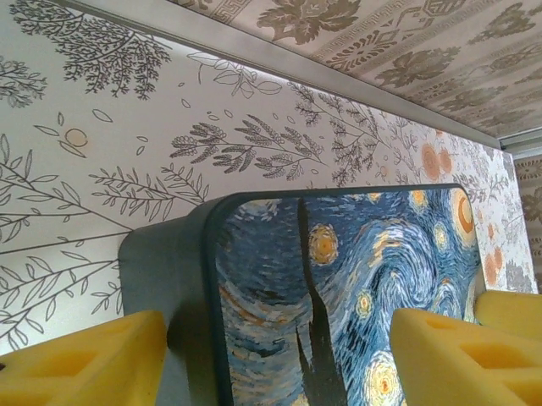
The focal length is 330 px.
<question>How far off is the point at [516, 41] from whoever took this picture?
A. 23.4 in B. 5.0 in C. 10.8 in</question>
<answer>C</answer>
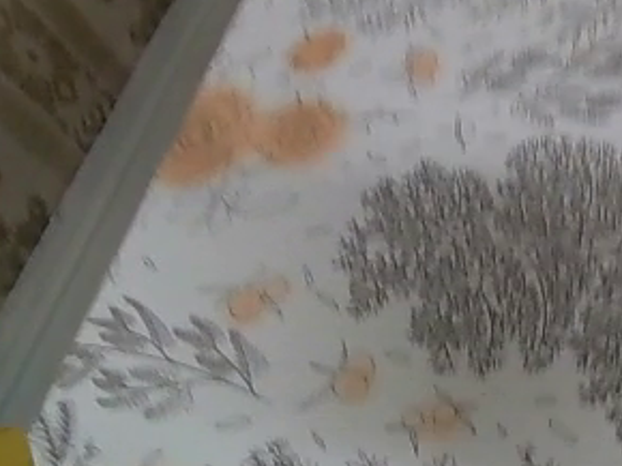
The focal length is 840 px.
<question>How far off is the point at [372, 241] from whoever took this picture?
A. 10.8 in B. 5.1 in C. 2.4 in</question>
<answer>A</answer>
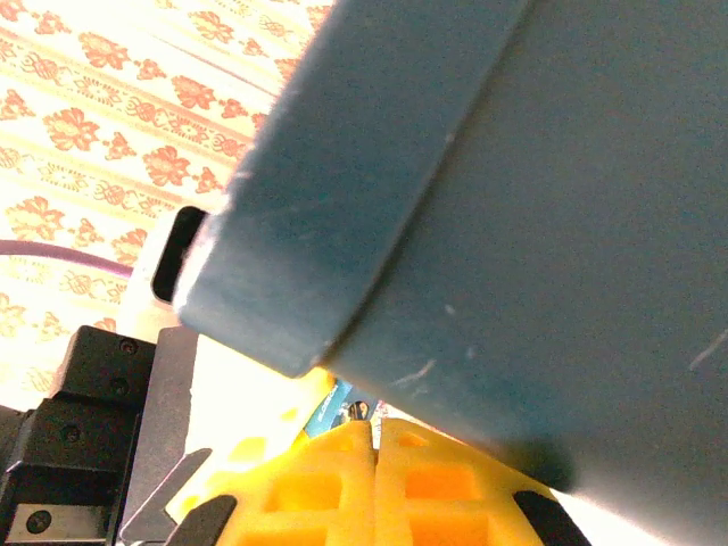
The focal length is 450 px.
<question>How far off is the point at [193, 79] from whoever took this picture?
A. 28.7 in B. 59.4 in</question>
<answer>A</answer>
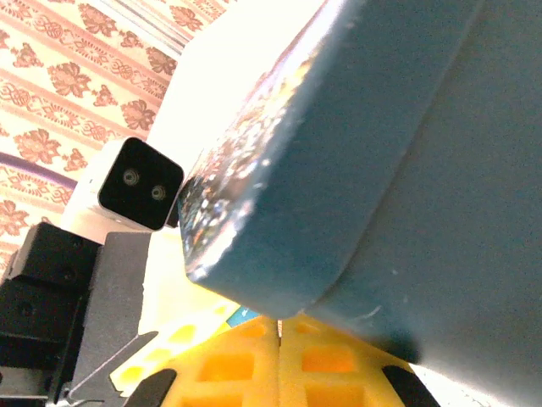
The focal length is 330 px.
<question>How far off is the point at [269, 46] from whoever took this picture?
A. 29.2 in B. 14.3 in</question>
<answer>B</answer>
